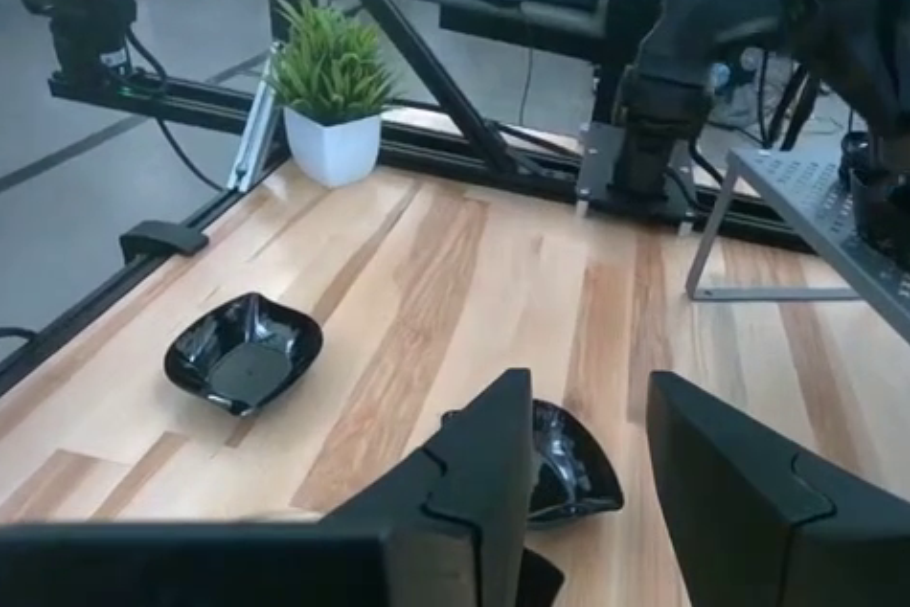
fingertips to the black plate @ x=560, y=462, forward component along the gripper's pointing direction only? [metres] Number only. 0.193
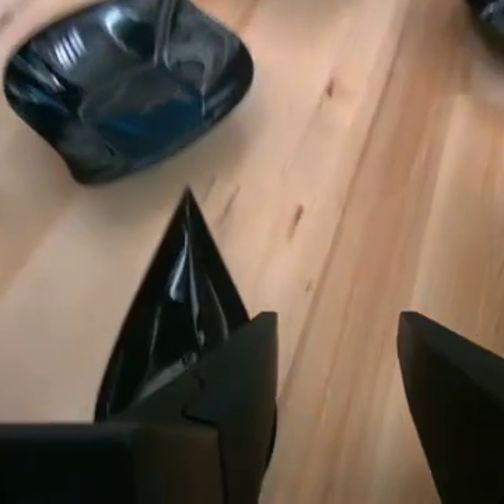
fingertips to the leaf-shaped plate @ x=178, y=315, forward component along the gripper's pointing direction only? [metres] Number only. 0.034
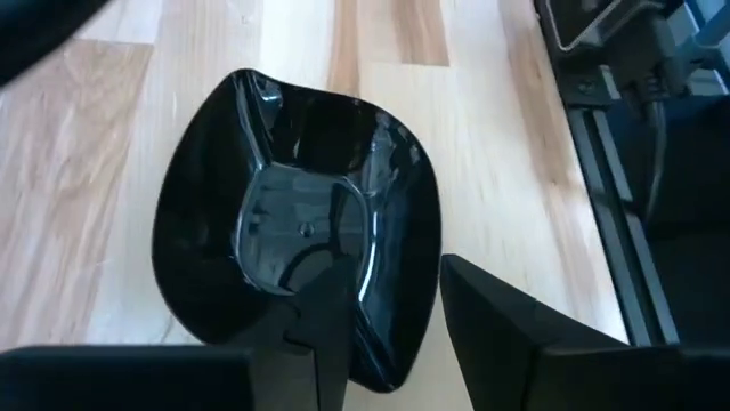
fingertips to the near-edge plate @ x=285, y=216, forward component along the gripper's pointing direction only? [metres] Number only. 0.022
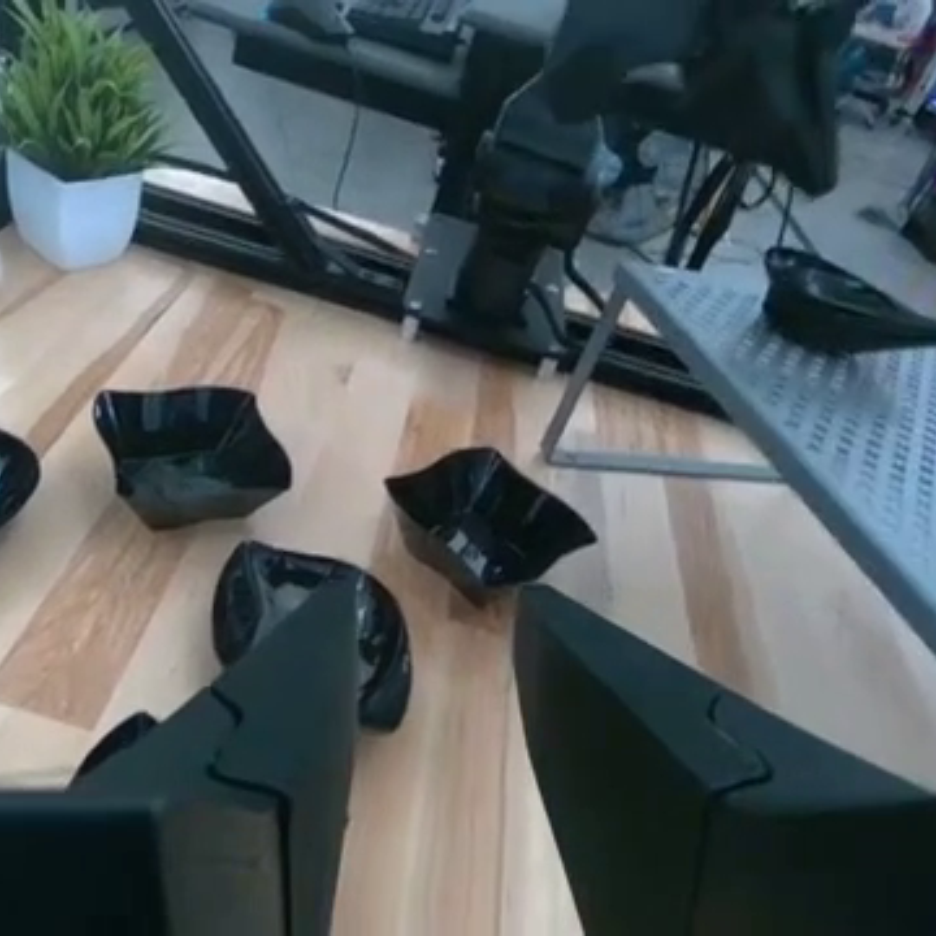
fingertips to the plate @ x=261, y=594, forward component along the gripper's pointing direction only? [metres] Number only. 0.231
